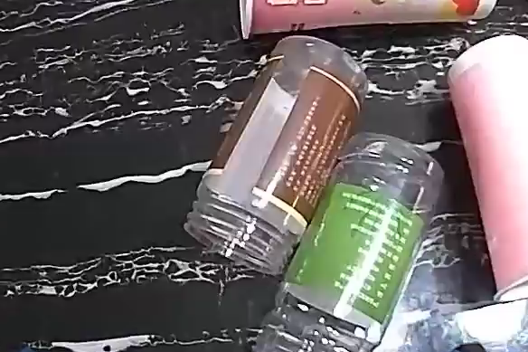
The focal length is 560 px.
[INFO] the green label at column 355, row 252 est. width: 5.4 cm
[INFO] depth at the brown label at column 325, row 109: 28.4 cm
